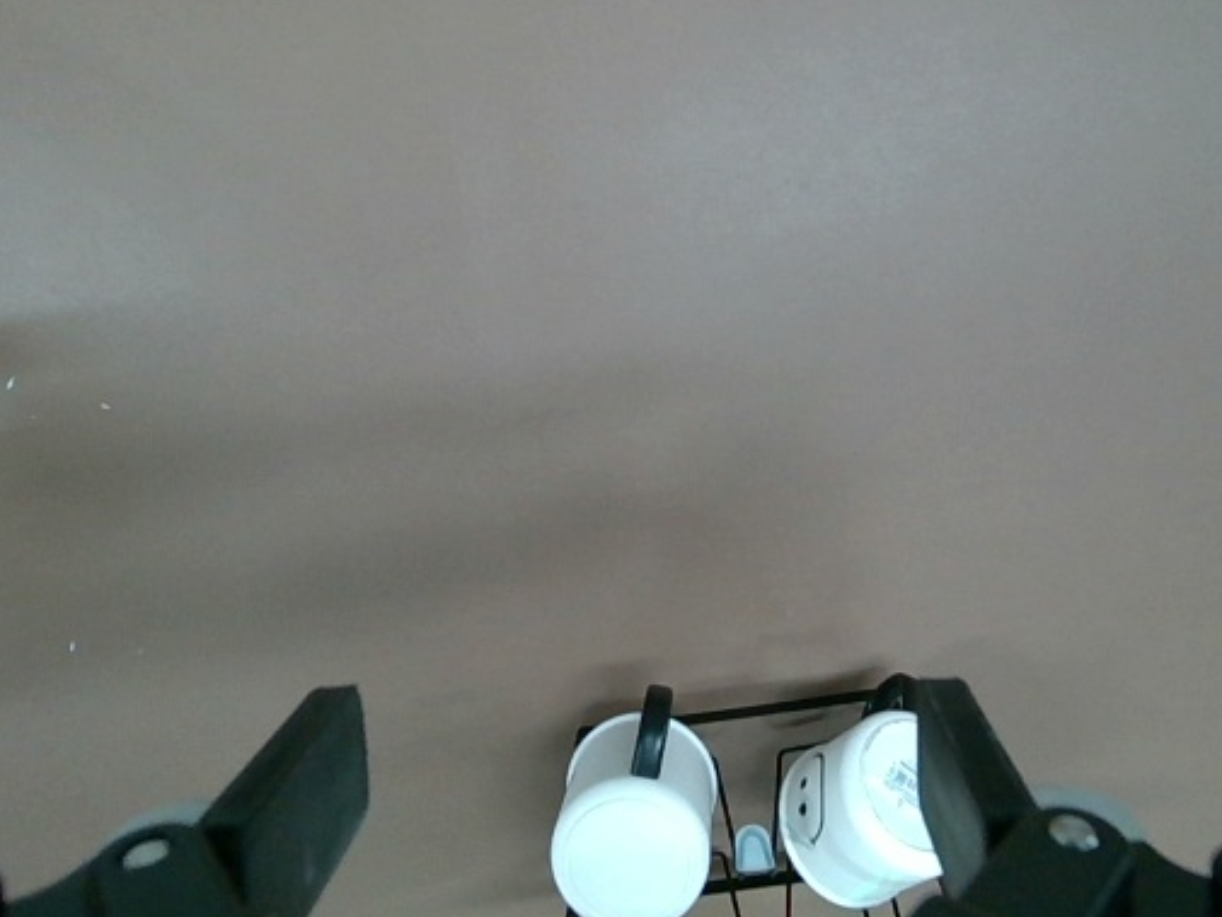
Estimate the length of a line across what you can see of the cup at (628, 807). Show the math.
Physical size ≈ 8.3 cm
Edges: (564, 801), (713, 817)
Apparent size = sqrt((713 - 564)^2 + (817 - 801)^2) = 150 px
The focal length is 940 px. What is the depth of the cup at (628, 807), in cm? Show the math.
Depth = focal length * physical size / apparent size = 940 * 8.3 / 150 = 52.0 cm
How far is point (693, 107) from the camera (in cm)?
60.3
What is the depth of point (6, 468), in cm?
63.0
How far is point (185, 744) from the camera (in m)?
0.66
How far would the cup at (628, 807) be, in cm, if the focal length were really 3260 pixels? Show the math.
Depth = focal length * physical size / apparent size = 3260 * 8.3 / 150 = 180.4 cm
